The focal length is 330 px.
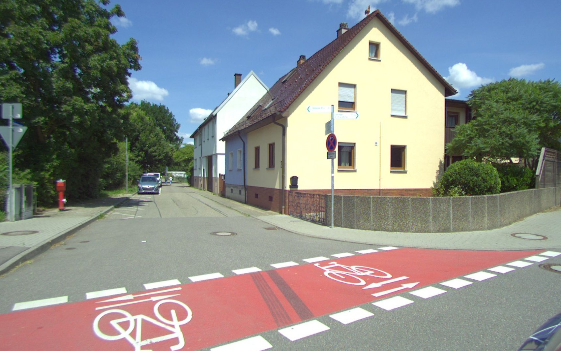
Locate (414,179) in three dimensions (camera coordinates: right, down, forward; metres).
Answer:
(6.88, 0.20, 16.94)

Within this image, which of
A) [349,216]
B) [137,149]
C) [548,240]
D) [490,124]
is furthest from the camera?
[137,149]

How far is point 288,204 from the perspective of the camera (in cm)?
1430

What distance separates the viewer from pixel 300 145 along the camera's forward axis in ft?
47.6

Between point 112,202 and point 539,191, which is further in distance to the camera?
point 112,202

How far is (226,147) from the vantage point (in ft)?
81.6

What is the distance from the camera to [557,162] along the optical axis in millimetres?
14102

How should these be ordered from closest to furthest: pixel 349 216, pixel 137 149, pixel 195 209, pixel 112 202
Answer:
pixel 349 216 → pixel 195 209 → pixel 112 202 → pixel 137 149

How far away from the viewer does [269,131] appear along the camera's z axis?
54.0 ft

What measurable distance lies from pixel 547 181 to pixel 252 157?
1358cm

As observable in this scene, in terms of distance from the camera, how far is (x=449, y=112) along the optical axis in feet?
68.1

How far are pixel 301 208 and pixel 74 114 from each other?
10029 millimetres

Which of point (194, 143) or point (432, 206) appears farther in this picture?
point (194, 143)

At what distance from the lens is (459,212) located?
888 cm

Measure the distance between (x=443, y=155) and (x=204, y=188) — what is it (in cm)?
2417

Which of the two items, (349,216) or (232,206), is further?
(232,206)

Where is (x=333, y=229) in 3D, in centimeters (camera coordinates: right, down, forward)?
(158, 156, 985)

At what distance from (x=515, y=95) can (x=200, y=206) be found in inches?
611

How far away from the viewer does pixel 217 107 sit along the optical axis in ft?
93.3

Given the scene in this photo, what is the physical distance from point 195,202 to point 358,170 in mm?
10777

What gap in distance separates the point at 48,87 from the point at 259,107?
447 inches

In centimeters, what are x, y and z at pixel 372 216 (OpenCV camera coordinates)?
(270, 117, 963)

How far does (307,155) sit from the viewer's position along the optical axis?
14.7m
